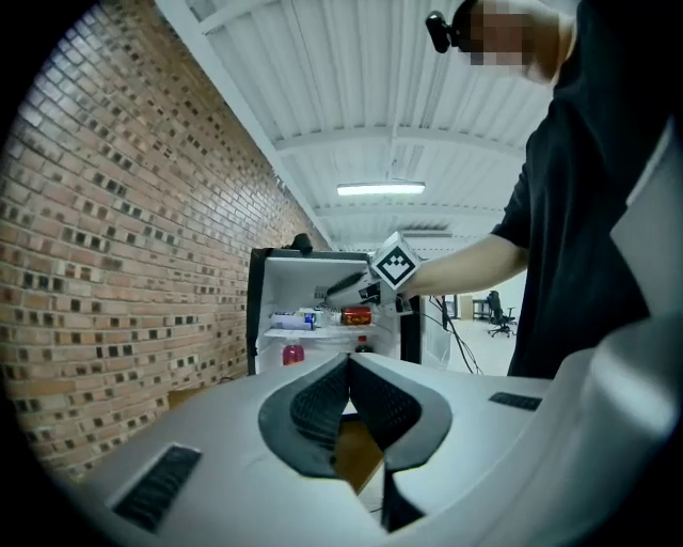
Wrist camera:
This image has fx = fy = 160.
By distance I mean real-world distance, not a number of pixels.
**How far is the spot at column 380, row 183 from the spot at column 419, row 271?**
2.01 meters

**Checking: how far is the spot at column 419, row 271 from my camera right now?**
0.30 meters

**The spot at column 427, row 244 is how far from the camera?**
4.60 meters

**What's the camera depth reading for the spot at column 434, row 197?**
2.73 meters

**Report the depth value at the spot at column 388, row 142.**
1.51 meters

**Figure out whether the spot at column 361, row 322 or the spot at column 380, row 183 is nearer the camera.**
the spot at column 361, row 322

